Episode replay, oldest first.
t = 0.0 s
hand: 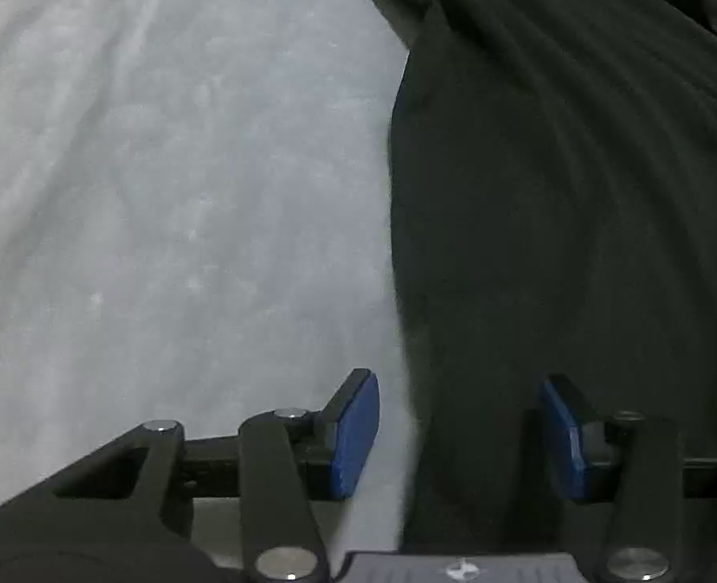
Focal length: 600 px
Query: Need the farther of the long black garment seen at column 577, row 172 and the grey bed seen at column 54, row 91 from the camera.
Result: the long black garment
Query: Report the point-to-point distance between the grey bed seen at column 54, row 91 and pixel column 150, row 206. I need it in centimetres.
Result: 6.4 centimetres
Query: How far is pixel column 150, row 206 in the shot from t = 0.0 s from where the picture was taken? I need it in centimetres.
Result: 17.8 centimetres
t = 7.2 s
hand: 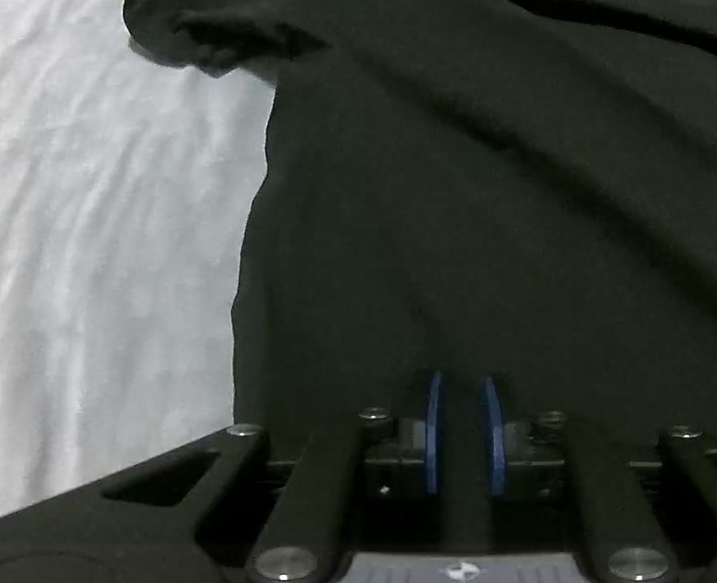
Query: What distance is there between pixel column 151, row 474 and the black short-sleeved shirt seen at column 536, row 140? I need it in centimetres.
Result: 18.7 centimetres
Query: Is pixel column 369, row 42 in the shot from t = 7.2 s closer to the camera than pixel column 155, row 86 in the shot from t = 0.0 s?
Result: no
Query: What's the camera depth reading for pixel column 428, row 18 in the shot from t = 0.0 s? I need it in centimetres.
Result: 26.4 centimetres
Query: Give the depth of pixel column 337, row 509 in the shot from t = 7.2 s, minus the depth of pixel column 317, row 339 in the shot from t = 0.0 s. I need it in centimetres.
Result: -10.1 centimetres
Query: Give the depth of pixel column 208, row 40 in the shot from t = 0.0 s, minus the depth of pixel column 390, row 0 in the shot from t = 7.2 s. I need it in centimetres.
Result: -4.0 centimetres
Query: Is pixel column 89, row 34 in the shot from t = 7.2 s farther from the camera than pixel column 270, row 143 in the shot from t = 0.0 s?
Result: yes
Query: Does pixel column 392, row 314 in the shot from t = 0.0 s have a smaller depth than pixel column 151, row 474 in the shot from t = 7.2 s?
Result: no
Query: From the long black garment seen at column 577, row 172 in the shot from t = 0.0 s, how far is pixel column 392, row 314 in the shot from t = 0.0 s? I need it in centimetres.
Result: 10.6 centimetres
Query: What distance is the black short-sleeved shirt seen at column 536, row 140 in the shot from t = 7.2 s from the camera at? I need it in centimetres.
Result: 21.8 centimetres
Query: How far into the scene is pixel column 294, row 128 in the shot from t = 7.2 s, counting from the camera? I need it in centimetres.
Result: 22.7 centimetres
